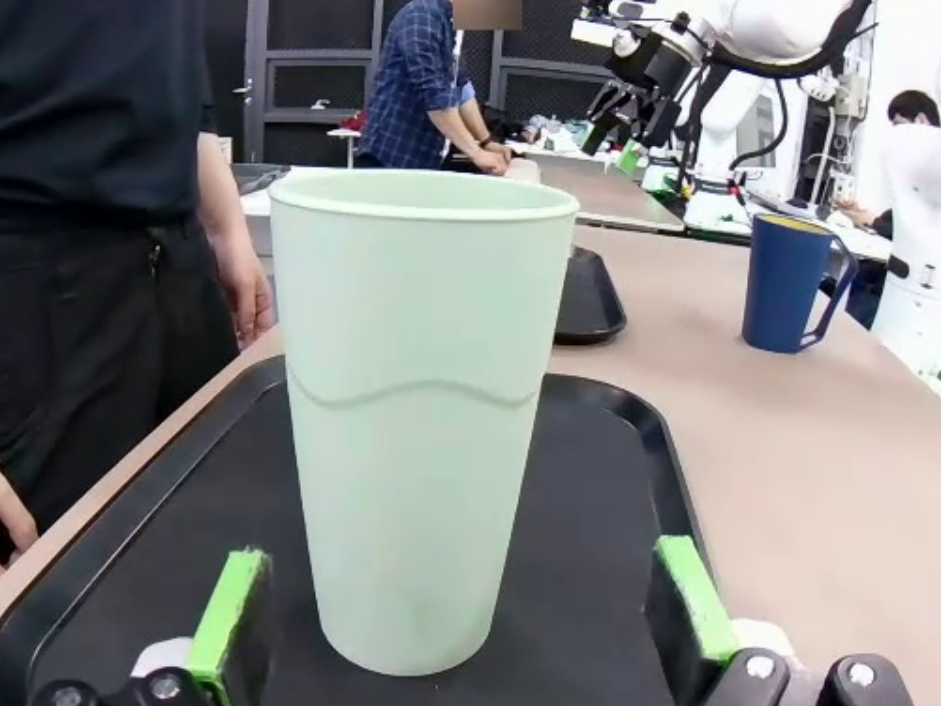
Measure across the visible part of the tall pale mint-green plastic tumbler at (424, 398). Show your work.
Actual span ≈ 16.9 cm
Opposite edges: (424, 173), (424, 673)
Apparent span = 673 - 173 = 500 px
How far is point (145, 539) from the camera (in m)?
0.267
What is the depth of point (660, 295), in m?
0.695
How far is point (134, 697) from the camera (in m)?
0.091
